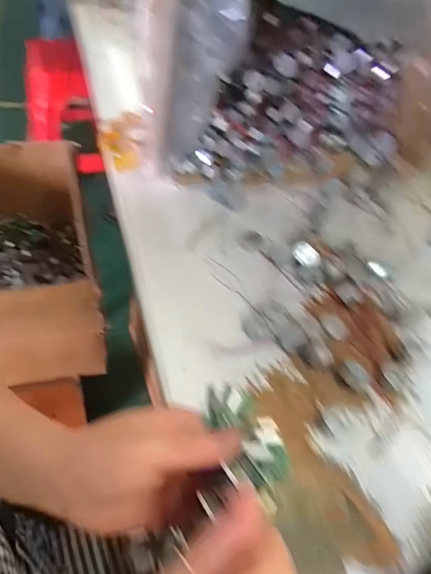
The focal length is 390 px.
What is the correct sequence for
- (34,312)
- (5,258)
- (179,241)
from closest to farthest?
(179,241) < (34,312) < (5,258)

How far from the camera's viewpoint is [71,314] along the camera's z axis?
543mm

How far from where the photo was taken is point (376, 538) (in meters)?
0.315

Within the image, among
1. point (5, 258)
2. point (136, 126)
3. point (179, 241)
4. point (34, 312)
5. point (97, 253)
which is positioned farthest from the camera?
point (97, 253)

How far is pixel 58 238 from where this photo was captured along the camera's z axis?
2.582 ft

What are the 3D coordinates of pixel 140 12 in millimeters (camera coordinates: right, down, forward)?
(-217, -767, 1026)

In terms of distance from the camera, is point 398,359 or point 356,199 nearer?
point 398,359

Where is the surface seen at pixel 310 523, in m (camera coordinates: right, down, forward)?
(0.068, 0.178, 0.311)

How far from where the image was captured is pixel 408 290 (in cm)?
46.5

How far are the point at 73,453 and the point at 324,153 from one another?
0.512 meters

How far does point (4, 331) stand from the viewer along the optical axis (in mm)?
536

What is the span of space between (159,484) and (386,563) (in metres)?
0.198

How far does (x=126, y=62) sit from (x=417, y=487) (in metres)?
1.397

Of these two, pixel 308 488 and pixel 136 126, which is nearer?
pixel 308 488

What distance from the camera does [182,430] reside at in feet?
0.737

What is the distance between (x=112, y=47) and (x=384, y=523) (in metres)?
1.379

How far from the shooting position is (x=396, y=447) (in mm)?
357

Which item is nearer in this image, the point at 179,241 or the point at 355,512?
the point at 355,512

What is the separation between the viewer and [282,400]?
1.213ft

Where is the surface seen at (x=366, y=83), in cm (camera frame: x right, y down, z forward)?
(20.9, -29.4, 57.9)

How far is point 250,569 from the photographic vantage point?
17.4 centimetres

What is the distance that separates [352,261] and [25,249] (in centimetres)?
65.3

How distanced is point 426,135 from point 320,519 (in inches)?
19.88
